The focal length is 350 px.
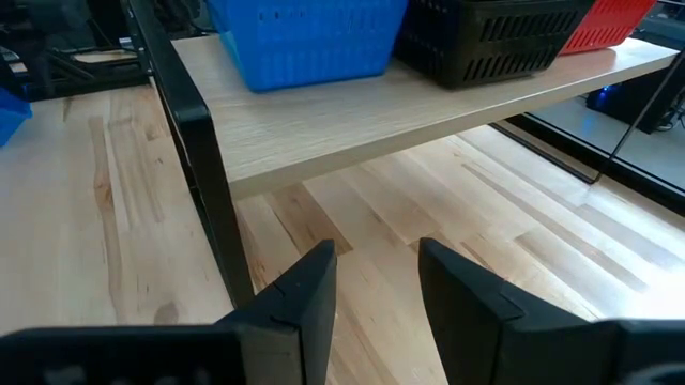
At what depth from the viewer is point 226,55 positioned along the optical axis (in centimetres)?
25.3

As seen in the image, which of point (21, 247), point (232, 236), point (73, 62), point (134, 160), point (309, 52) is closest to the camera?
point (232, 236)

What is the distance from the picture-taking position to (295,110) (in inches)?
7.61

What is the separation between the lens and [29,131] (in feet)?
1.466

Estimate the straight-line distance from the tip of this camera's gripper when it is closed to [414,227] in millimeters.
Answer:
237

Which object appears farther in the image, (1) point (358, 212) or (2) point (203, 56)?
(1) point (358, 212)

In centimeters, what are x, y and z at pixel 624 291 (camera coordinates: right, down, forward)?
(23.1, 8.2, 29.2)

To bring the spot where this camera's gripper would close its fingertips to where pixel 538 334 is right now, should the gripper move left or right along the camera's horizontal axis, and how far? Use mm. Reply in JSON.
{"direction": "right", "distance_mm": 17}

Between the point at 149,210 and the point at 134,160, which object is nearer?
the point at 149,210

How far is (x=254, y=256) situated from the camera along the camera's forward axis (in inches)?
12.06

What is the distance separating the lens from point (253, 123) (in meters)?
0.181

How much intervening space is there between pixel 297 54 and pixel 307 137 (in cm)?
5.1

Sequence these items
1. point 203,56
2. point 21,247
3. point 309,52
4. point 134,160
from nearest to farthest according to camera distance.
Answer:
point 309,52 → point 203,56 → point 21,247 → point 134,160

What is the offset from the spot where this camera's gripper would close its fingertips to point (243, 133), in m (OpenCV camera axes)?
(-0.064, -0.049, 0.065)

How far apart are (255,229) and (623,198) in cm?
40.0

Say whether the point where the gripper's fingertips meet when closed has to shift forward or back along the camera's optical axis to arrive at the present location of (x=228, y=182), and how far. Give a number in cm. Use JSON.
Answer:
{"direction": "forward", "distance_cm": 3.2}

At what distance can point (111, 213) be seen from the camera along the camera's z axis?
0.342 meters

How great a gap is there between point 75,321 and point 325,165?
0.236 meters

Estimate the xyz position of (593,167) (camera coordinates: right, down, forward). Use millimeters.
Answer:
(299, -33, 428)

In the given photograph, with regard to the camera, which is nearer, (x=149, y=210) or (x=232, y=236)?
(x=232, y=236)

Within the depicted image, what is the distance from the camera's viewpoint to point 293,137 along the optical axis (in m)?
0.172

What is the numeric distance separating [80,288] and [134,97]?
13.50 inches

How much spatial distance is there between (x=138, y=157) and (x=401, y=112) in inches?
13.88

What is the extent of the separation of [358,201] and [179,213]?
0.178 m

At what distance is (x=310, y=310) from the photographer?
0.211ft

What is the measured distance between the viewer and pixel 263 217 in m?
0.342

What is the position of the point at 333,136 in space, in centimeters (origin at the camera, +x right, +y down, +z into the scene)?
(-0.9, -2.9, 17.4)
